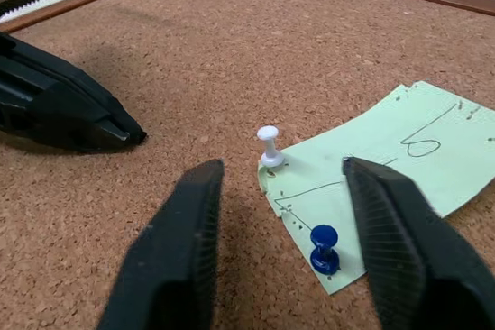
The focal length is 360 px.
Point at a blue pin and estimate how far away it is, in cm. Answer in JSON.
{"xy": [325, 247], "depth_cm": 8.8}
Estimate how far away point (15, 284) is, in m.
0.098
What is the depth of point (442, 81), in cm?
14.8
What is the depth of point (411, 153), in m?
0.120
